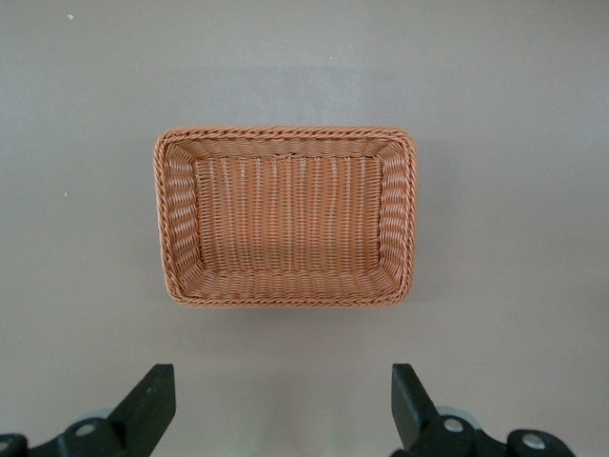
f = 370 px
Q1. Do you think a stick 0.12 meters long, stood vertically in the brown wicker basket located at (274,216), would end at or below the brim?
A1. No

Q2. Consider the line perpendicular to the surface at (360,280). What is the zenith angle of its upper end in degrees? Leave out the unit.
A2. 67

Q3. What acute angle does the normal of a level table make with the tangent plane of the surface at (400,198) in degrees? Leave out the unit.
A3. 20

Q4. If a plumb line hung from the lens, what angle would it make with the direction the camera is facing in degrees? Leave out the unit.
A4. 9

